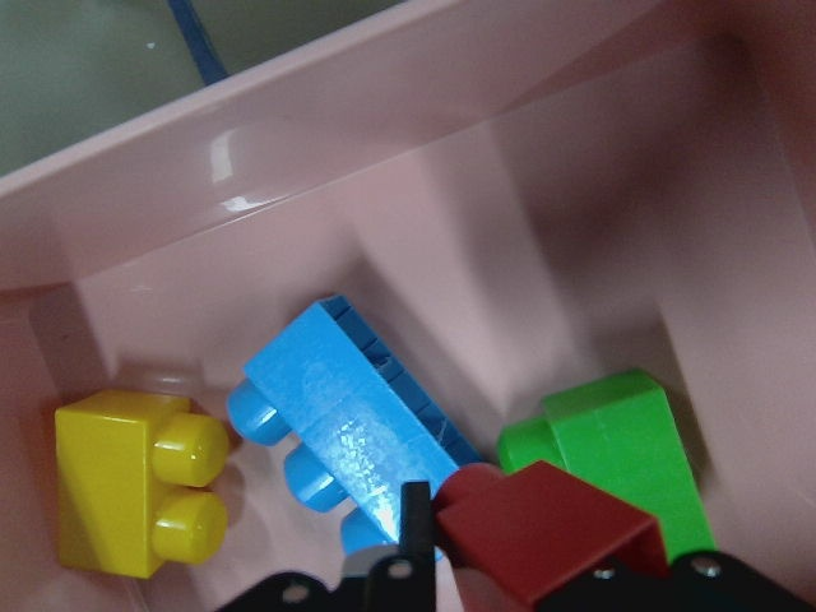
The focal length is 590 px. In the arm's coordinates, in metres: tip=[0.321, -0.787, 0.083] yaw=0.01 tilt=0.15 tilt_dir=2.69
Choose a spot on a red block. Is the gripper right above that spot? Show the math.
Red block: at (548, 522)
Where the gripper would land: (454, 519)
Gap right in the picture ~ 0.022 m
Gap up in the picture ~ 0.014 m
Picture right, in the arm's axes = (cos(yaw), sin(yaw)) = (cos(0.01), sin(0.01)) = (1.000, 0.010)
Picture up, in the arm's axes = (-sin(yaw), cos(yaw)) = (-0.010, 1.000)
Move = gap right * picture right + gap up * picture up = 0.022 * (1.000, 0.010) + 0.014 * (-0.010, 1.000) = (0.022, 0.014) m
New position = tip + move = (0.321, -0.787) + (0.022, 0.014) = (0.343, -0.773) m
Distance to move = sqrt(0.022**2 + 0.014**2) = 0.026 m
Lined up (within 0.02 m)? 0.026 >= 0.02, so no
